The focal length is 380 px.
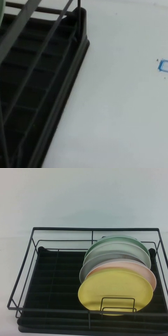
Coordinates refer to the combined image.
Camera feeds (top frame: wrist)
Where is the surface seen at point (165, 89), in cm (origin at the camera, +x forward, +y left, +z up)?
(40.9, -8.8, -0.6)

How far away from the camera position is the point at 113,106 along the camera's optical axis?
387 mm

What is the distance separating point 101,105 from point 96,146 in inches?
2.21

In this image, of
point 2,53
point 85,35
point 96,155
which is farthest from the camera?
point 85,35

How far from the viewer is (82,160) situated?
0.33 m

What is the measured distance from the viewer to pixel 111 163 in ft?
1.08

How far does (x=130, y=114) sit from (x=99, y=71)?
7.6 cm

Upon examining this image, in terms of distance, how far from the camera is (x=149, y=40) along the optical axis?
48.1 centimetres

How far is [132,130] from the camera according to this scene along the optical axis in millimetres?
362

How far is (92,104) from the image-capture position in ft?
1.28

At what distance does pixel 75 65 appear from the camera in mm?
424

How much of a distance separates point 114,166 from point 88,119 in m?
0.06

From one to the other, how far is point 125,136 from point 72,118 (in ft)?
0.18

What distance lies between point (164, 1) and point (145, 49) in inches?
4.86

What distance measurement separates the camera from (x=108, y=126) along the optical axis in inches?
14.37

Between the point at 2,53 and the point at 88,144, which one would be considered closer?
the point at 2,53

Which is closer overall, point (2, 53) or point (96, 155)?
point (2, 53)

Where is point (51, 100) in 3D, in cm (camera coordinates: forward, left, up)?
(36.3, 3.1, -1.6)

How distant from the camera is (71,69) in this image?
0.41 meters

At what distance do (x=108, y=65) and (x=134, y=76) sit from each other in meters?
0.04

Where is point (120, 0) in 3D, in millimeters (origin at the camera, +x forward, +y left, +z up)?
(561, -54, 122)

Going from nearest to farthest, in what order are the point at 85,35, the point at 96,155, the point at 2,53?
the point at 2,53
the point at 96,155
the point at 85,35

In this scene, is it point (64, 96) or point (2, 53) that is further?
point (64, 96)
